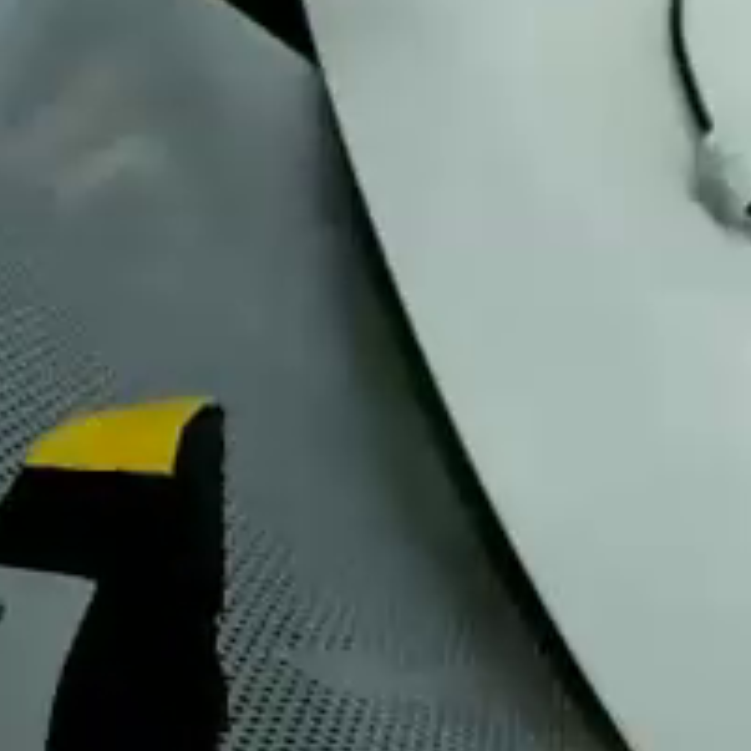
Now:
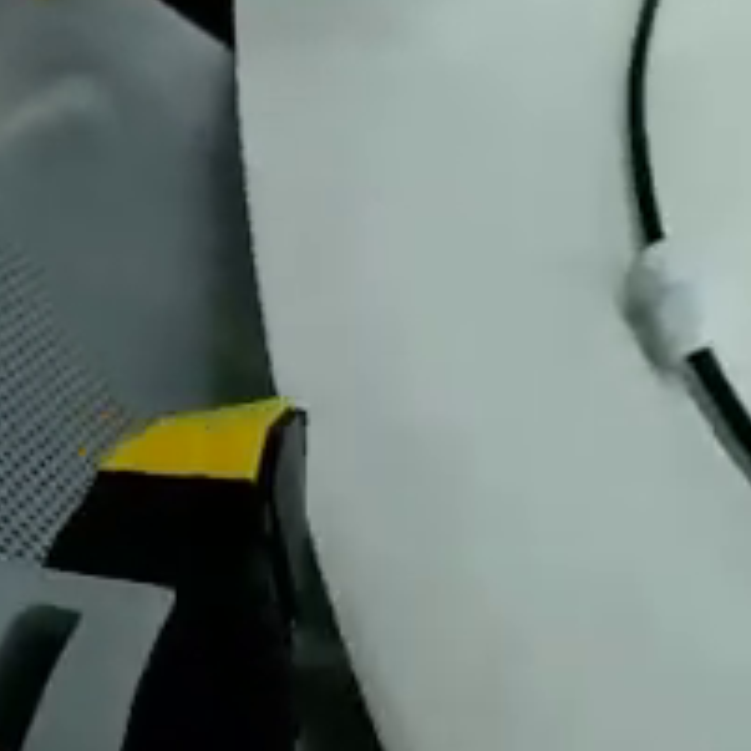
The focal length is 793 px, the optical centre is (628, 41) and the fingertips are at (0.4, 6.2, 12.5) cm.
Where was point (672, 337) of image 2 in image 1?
[734, 195]
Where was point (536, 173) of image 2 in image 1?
[603, 110]
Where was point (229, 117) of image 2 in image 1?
[325, 122]
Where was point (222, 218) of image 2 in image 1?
[330, 215]
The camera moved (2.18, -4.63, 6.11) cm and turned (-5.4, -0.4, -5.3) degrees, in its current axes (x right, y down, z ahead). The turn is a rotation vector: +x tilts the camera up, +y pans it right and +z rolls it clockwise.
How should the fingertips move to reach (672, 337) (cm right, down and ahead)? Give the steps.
Same point in image 1: (734, 195)
Lens distortion: large, but it has little effect on this depth
Corrected for the turn = (734, 195) rotated by (5.4, 0.4, 5.3) degrees = (727, 128)
Shift in y = 128 − 337 = -209 px
Pixels from centre = 128 − 41 = 87 px
Depth = (focal length × move down − pixels from centre × move ahead) / shift = (793 × (-4.63) − 87 × 6.11) / (-209) = (-3671.59 − 531.57) / (-209) = -4203.16 / (-209) = 20.1 cm
Right of the camera ≈ 1.2 cm
Down from the camera ≈ 7.9 cm
From the fingertips = (right, down, depth) − fingertips = (1.2, 7.9, 20.1) − (0.4, 6.2, 12.5) = (0.8, 1.7, 7.6) cm
Would the fingertips close on that exact spot? no
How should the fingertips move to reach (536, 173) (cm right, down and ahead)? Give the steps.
Same point in image 1: (603, 110)
Lens distortion: small
Corrected for the turn = (603, 110) rotated by (5.4, 0.4, 5.3) degrees = (606, 33)
Shift in y = 33 − 173 = -140 px
Pixels from centre = 33 − 41 = -8 px
Depth = (focal length × move down − pixels from centre × move ahead) / shift = (793 × (-4.63) − (-8) × 6.11) / (-140) = (-3671.59 − (-48.88)) / (-140) = -3622.71 / (-140) = 25.9 cm
Right of the camera = (x − centre x) × depth / focal length = (536 − 628) × 25.9 / 793 = -3.0 cm
Down from the camera = (y − centre y) × depth / focal length = (173 − 41) × 25.9 / 793 = 4.3 cm
From the fingertips = (right, down, depth) − fingertips = (-3.0, 4.3, 25.9) − (0.4, 6.2, 12.5) = (-3.4, -1.9, 13.4) cm
Would the fingertips close on that exact spot? no
